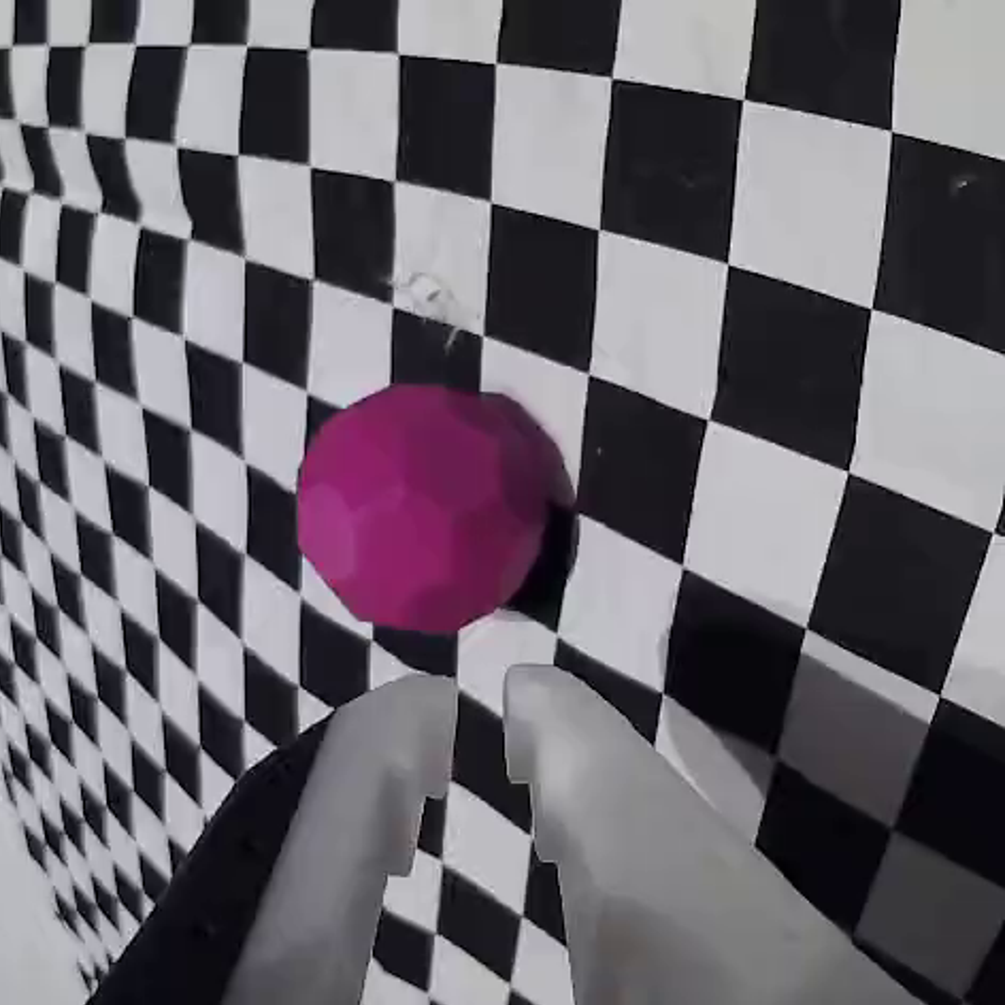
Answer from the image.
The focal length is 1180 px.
* **the checkered cloth at [699, 228] depth value:** 134 millimeters
* **the pink ball at [424, 480] breadth:** 33 millimeters
* **the pink ball at [424, 480] distance from lens:** 145 millimeters
* **direct distance the checkered cloth at [699, 228]–the pink ball at [424, 480]:** 46 millimeters
